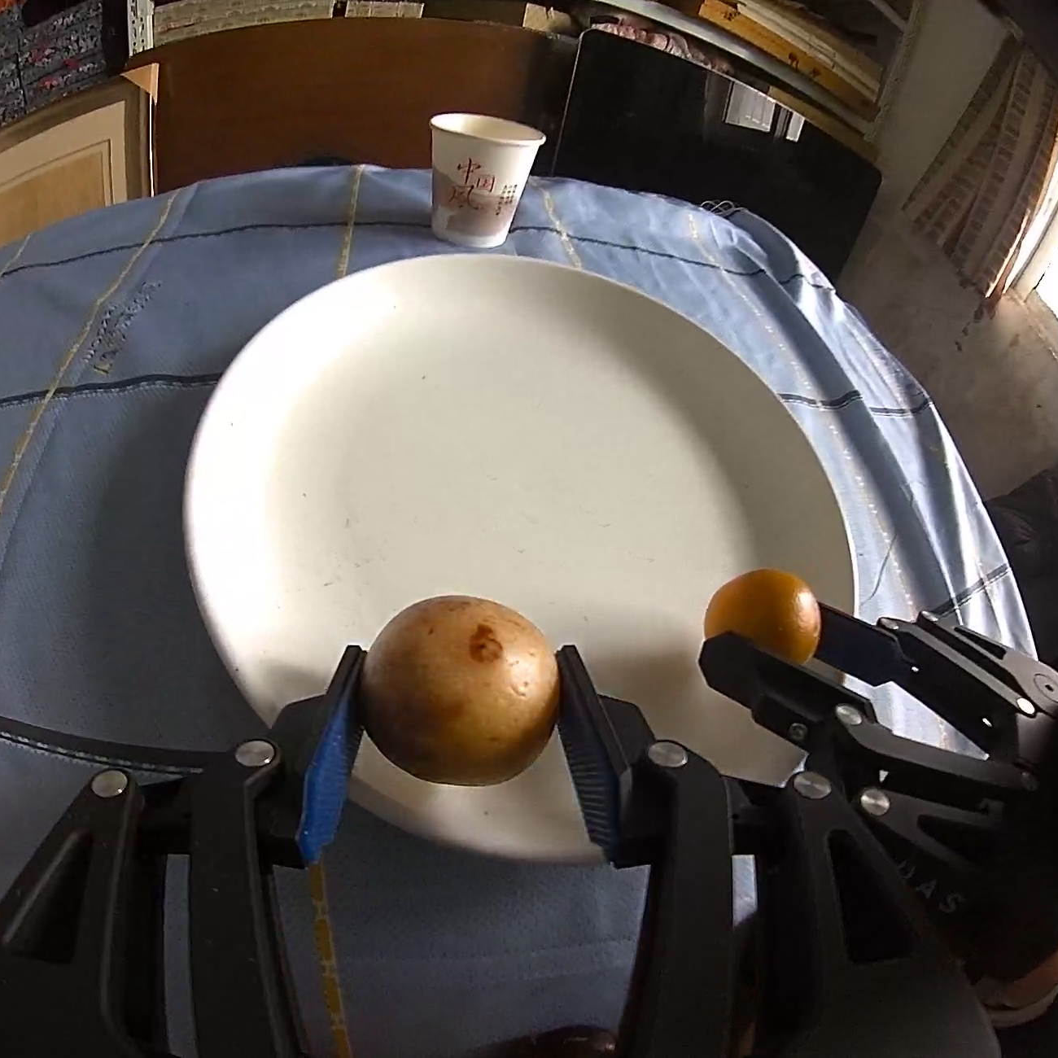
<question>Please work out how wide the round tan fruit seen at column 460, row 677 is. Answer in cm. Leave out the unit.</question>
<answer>4.2</answer>
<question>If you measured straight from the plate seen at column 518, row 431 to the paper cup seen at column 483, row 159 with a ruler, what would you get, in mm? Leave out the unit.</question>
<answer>181</answer>
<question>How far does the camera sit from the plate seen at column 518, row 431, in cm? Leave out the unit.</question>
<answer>20.4</answer>
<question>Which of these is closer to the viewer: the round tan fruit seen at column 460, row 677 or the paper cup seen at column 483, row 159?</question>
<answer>round tan fruit</answer>
